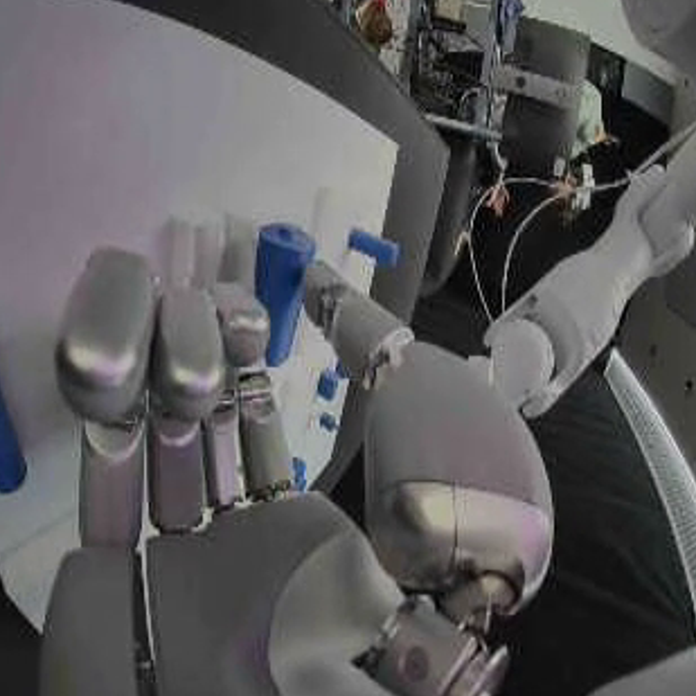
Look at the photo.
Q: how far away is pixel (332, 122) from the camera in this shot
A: Approximately 18.9 centimeters.
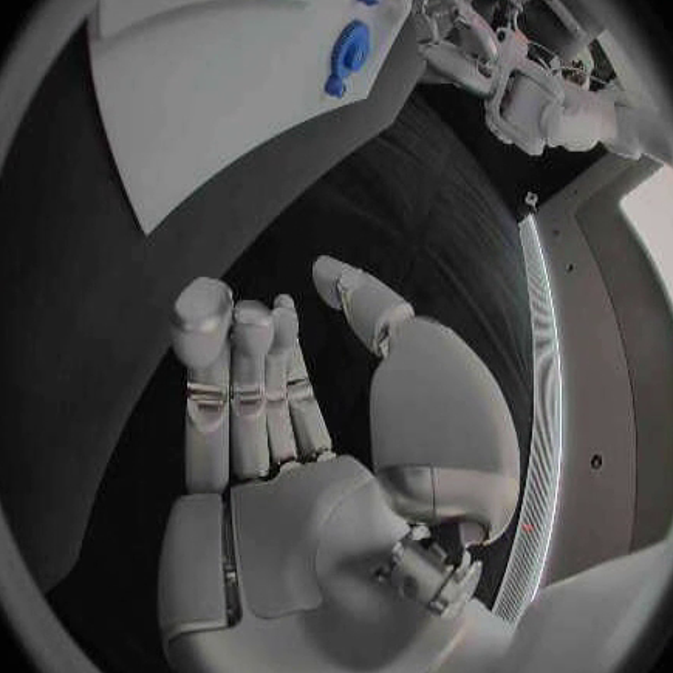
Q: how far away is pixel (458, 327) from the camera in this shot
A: Approximately 94.3 centimeters.
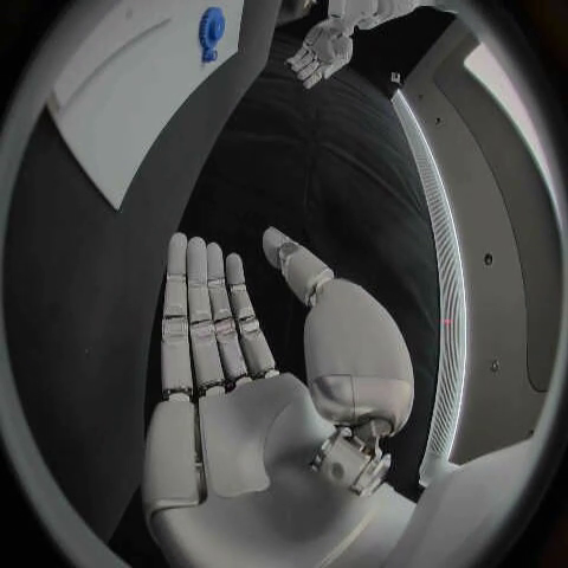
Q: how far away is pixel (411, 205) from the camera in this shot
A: Approximately 102.9 centimeters.
